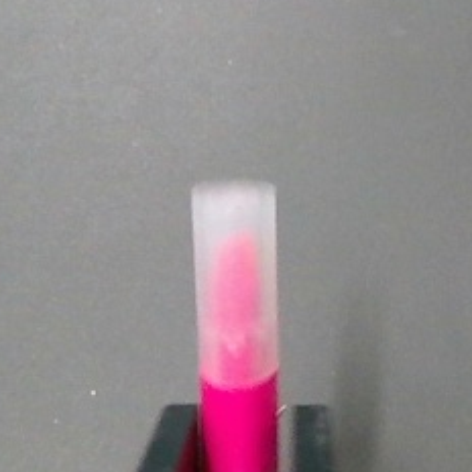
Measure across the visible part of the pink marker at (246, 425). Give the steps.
Physical size ≈ 1.4 cm
Edge pixels: (201, 427), (275, 425)
Apparent size = √((275 - 201)² + (427 - 425)²) = 74 px
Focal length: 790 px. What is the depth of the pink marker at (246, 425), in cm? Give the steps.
Distance from the camera = focal length × physical size / apparent size = 790 × 1.4 / 74 = 14.9 cm
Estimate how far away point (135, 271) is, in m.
0.300
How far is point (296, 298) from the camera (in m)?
0.300
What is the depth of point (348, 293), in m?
0.303
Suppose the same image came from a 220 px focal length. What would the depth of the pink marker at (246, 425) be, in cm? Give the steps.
Distance from the camera = focal length × physical size / apparent size = 220 × 1.4 / 74 = 4.2 cm
